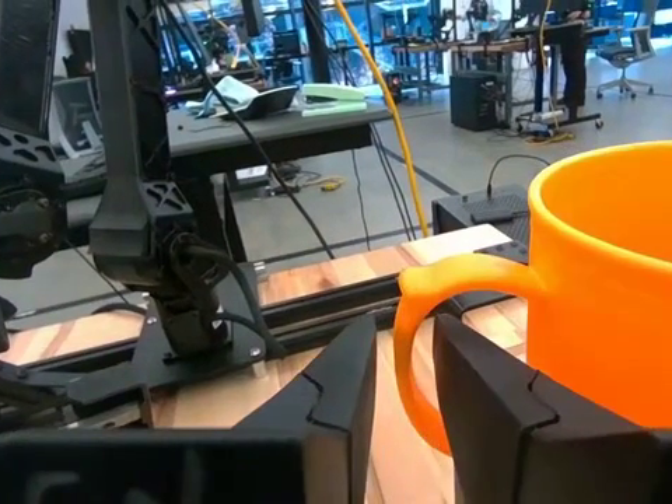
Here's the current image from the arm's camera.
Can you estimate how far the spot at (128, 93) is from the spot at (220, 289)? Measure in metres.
0.225
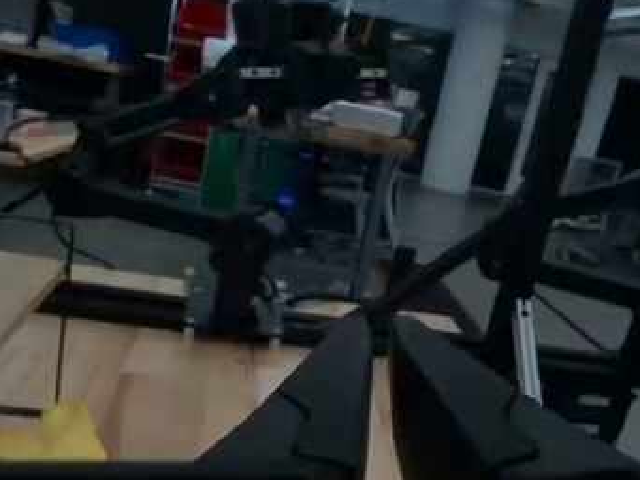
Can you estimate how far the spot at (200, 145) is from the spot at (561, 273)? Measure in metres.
3.373
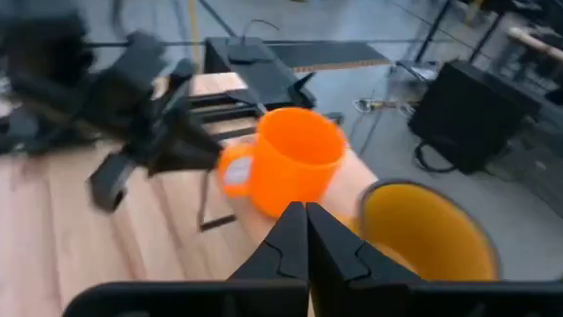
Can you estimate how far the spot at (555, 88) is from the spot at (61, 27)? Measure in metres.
2.938
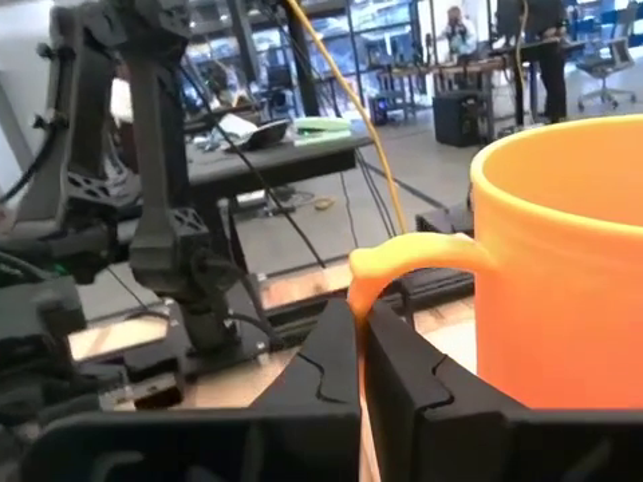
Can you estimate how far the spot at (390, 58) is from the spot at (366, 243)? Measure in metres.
2.738
